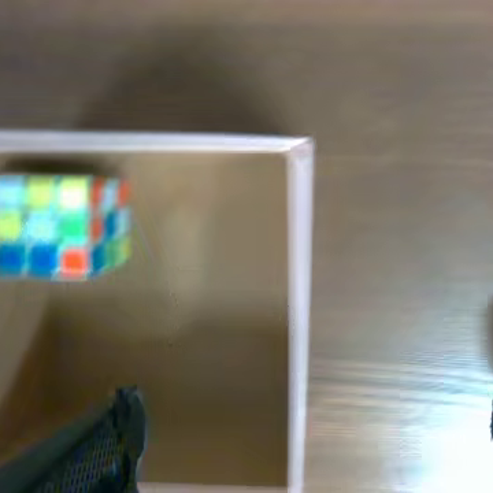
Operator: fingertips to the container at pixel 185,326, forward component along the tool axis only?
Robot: Around 198 millimeters
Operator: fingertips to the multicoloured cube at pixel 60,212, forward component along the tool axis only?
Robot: Around 169 millimeters
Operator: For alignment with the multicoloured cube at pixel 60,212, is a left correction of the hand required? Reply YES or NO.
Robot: YES
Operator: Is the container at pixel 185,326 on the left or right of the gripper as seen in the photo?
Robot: Left
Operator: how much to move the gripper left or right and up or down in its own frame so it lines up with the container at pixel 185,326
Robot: Left: 91 millimeters and down: 118 millimeters
